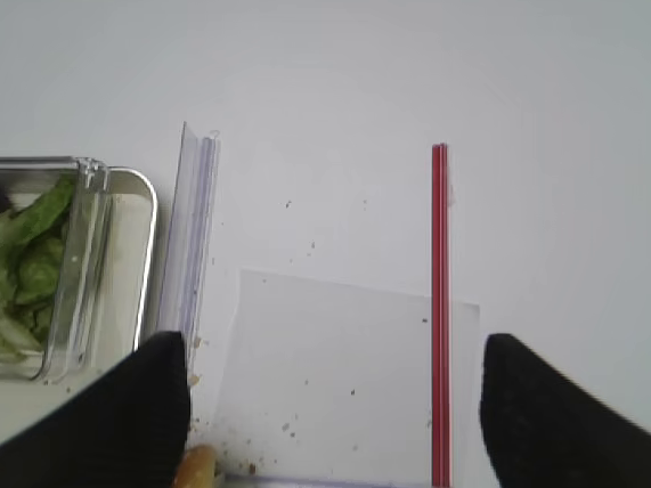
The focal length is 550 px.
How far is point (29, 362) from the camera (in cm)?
36.8
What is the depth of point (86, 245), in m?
0.350
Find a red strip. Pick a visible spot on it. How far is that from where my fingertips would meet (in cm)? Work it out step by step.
Where the fingertips would meet: pixel (335, 376), depth ≈ 11.9 cm
Red strip: pixel (440, 181), depth ≈ 37.4 cm
Forward = object depth - fingertip depth = 37.4 - 11.9 = 25.5 cm
Right of the fingertips ≈ 7.1 cm
Down from the fingertips ≈ -6.0 cm
Total distance = sqrt(forward^2 + right^2 + down^2) = sqrt(25.5^2 + 7.1^2 + (-6.0)^2) = 27.1 cm
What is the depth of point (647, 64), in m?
0.382
